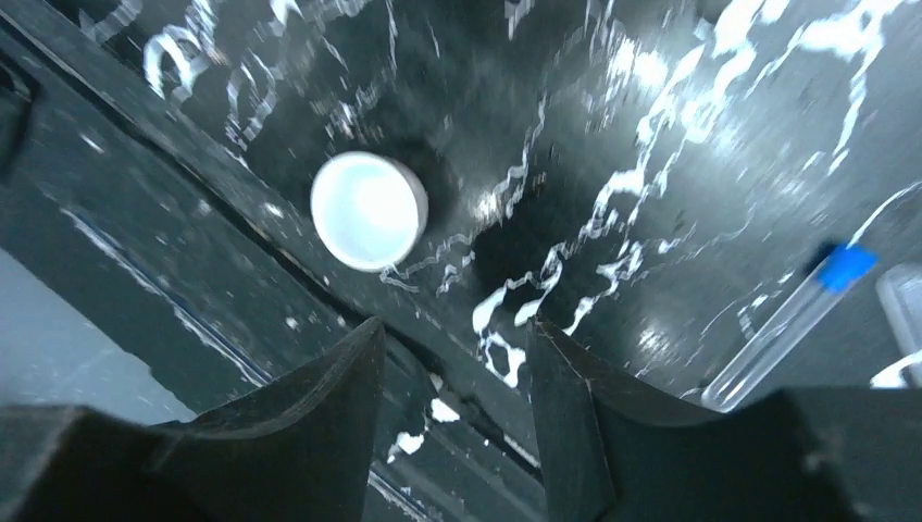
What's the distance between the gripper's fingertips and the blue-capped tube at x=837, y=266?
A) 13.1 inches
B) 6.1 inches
B)
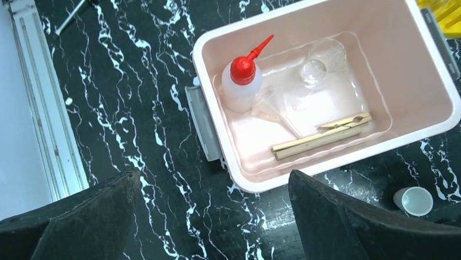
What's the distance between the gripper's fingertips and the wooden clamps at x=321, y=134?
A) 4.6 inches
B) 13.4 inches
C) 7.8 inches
B)
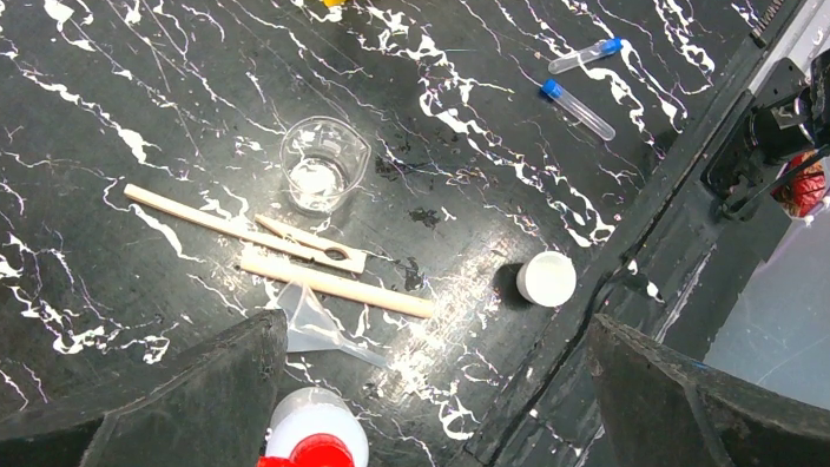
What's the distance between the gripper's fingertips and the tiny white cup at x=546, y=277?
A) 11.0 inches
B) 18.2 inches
A)
